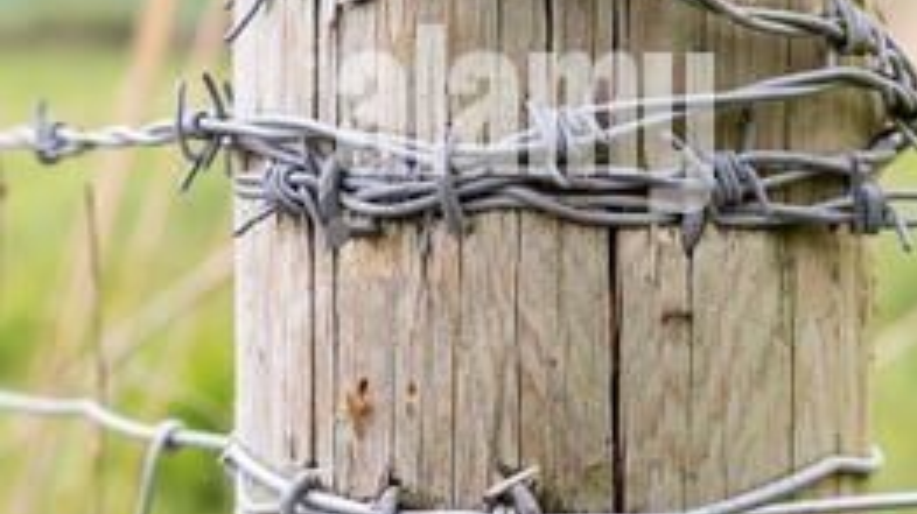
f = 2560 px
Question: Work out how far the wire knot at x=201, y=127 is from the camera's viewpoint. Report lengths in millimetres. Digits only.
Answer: 499

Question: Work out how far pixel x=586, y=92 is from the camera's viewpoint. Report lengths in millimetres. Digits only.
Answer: 459

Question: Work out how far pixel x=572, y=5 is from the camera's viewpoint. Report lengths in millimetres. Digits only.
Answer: 461

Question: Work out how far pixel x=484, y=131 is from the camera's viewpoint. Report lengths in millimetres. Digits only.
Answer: 462

